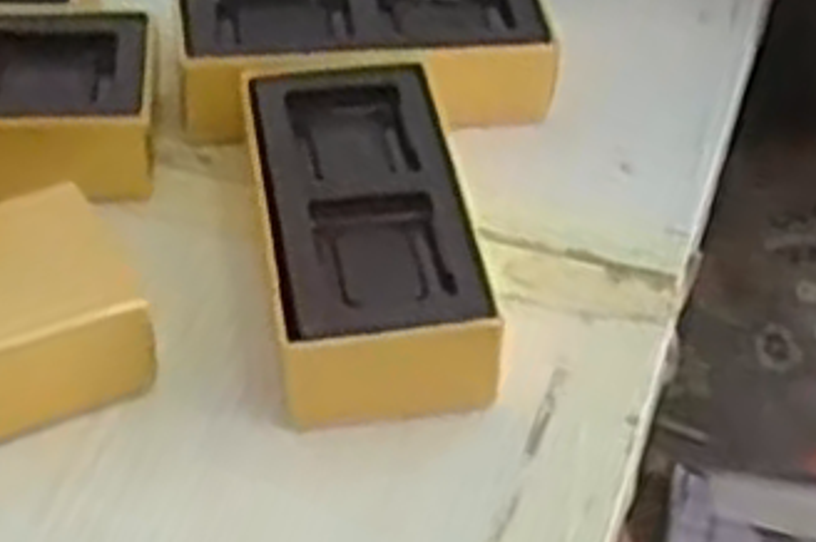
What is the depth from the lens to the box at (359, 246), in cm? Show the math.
Edge pixels: (349, 66), (401, 421)
Real size across the view: about 9.9 cm
Size in pixels = sqrt((401 - 349)^2 + (421 - 66)^2) = 359 px
Focal length: about 1670 px
Depth = focal length * real size / size in pixels = 1670 * 9.9 / 359 = 46.1 cm
